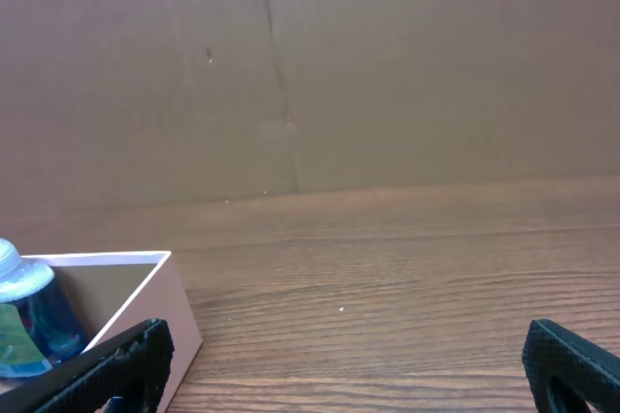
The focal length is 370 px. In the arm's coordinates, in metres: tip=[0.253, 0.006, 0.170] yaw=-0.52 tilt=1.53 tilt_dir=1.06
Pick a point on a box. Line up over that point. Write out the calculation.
Box: pixel (122, 286)
Spot straight below the gripper: below the picture
Gap right in the picture: about -0.205 m
Gap up in the picture: about 0.186 m
Picture right, in the arm's axes = (cos(yaw), sin(yaw)) = (cos(-0.52), sin(-0.52)) = (0.868, -0.497)
Picture up, in the arm's axes = (-sin(yaw), cos(yaw)) = (0.497, 0.868)
Move = gap right * picture right + gap up * picture up = -0.205 * (0.868, -0.497) + 0.186 * (0.497, 0.868) = (-0.085, 0.263) m
New position = tip + move = (0.253, 0.006) + (-0.085, 0.263) = (0.168, 0.269) m
Distance to move = sqrt((-0.085)^2 + 0.263^2) = 0.276 m
Lined up before moving (within 0.02 m)? 0.276 >= 0.02, so no
